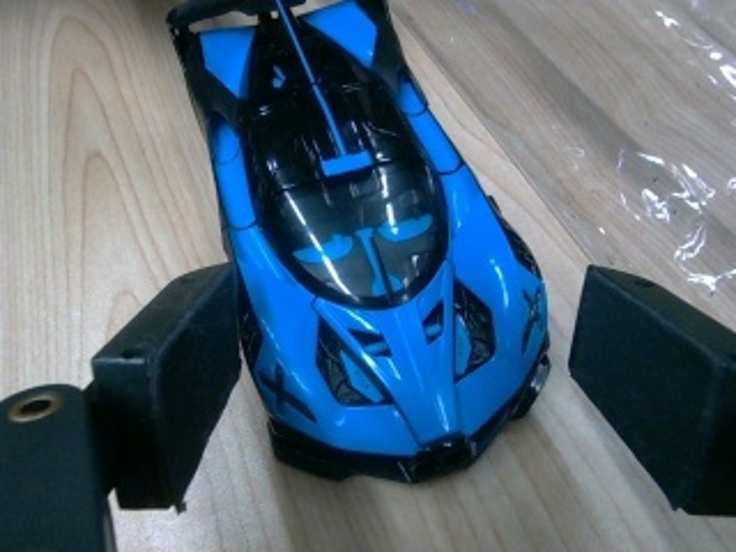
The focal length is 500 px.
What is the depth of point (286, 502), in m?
0.109
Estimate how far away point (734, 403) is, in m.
0.063
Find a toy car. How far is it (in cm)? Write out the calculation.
Position in the image: (392, 309)
Opposite edges: (233, 257), (489, 200)
Span in the image = √((489 - 233)² + (257 - 200)²) = 262 px
Physical span ≈ 5.8 cm
Depth = focal length · physical span / span in the image = 500 · 5.8 / 262 = 11.1 cm
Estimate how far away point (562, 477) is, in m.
0.109
